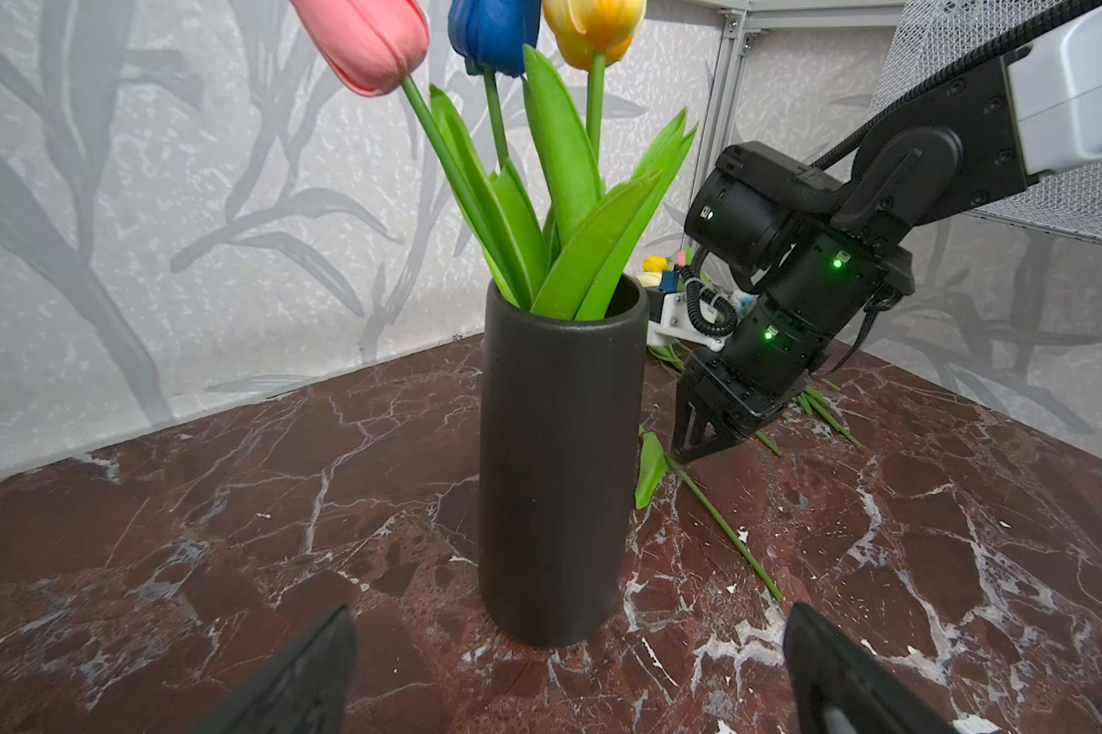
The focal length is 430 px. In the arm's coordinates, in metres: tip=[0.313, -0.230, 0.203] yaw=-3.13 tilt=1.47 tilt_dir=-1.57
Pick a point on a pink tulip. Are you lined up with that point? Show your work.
Pink tulip: pixel (368, 40)
Going straight down, the gripper lands: below the picture
Error right in the picture ≈ -0.066 m
Error up in the picture ≈ 0.117 m
Picture right, in the arm's axes = (cos(yaw), sin(yaw)) = (cos(-3.13), sin(-3.13)) = (-1.000, -0.012)
Picture up, in the arm's axes = (-sin(yaw), cos(yaw)) = (0.012, -1.000)
Move = error right × picture right + error up × picture up = -0.066 × (-1.000, -0.012) + 0.117 × (0.012, -1.000) = (0.067, -0.116) m
Goal = tip + move = (0.313, -0.230) + (0.067, -0.116) = (0.380, -0.346) m
Distance to move = √(0.067² + (-0.116)²) = 0.134 m
Lined up (within 0.02 m)? 0.134 ≥ 0.02, so no
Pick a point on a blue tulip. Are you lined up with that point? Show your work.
Blue tulip: pixel (492, 33)
Going straight down, the gripper lands: below the picture
Error right in the picture ≈ -0.031 m
Error up in the picture ≈ 0.143 m
Picture right, in the arm's axes = (cos(yaw), sin(yaw)) = (cos(-3.13), sin(-3.13)) = (-1.000, -0.012)
Picture up, in the arm's axes = (-sin(yaw), cos(yaw)) = (0.012, -1.000)
Move = error right × picture right + error up × picture up = -0.031 × (-1.000, -0.012) + 0.143 × (0.012, -1.000) = (0.033, -0.143) m
Goal = tip + move = (0.313, -0.230) + (0.033, -0.143) = (0.346, -0.373) m
Distance to move = √(0.033² + (-0.143)²) = 0.147 m
Lined up (within 0.02 m)? 0.147 ≥ 0.02, so no
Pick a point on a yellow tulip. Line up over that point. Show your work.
Yellow tulip: pixel (593, 29)
Going straight down, the gripper lands: below the picture
Error right in the picture ≈ 0.004 m
Error up in the picture ≈ 0.129 m
Picture right, in the arm's axes = (cos(yaw), sin(yaw)) = (cos(-3.13), sin(-3.13)) = (-1.000, -0.012)
Picture up, in the arm's axes = (-sin(yaw), cos(yaw)) = (0.012, -1.000)
Move = error right × picture right + error up × picture up = 0.004 × (-1.000, -0.012) + 0.129 × (0.012, -1.000) = (-0.002, -0.129) m
Goal = tip + move = (0.313, -0.230) + (-0.002, -0.129) = (0.311, -0.359) m
Distance to move = √((-0.002)² + (-0.129)²) = 0.129 m
Lined up to begin with (within 0.02 m)? 0.129 ≥ 0.02, so no
